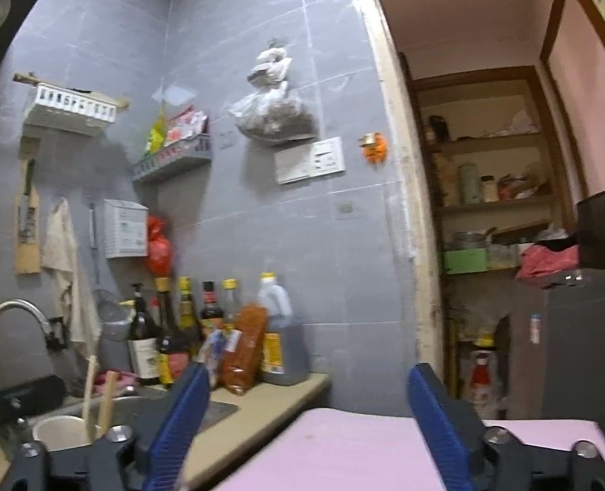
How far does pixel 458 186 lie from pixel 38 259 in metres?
1.984

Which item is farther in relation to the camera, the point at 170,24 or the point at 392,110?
the point at 170,24

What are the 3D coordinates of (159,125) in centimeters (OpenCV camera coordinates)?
(-43.2, -37.5, 91.5)

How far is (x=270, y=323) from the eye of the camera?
0.709 meters

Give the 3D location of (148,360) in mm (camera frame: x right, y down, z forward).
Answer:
(-385, 277, 734)

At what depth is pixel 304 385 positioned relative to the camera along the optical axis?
68.7cm

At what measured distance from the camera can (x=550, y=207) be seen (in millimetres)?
1555

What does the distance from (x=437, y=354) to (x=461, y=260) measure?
3.744 ft

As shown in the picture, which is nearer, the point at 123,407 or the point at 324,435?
the point at 324,435

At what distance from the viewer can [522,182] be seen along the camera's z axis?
64.38 inches

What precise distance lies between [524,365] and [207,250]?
1.198 metres

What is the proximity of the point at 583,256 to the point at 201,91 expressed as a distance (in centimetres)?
165.4

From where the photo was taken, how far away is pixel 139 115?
3.173ft

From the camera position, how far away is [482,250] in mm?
1615

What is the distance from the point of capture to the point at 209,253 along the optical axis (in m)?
0.917

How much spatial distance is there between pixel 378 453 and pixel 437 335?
1.235 feet

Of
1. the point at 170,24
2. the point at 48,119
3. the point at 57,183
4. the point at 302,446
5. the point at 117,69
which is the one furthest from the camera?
the point at 170,24

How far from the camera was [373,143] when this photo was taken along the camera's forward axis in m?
0.691

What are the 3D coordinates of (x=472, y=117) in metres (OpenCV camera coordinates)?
(1.051, -0.825, 1.793)

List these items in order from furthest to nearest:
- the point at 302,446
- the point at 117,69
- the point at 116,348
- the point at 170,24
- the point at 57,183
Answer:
the point at 170,24 > the point at 117,69 > the point at 116,348 > the point at 57,183 > the point at 302,446

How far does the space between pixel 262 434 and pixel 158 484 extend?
0.486m

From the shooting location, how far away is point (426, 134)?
73.82 inches

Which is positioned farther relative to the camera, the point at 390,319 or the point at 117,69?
the point at 117,69
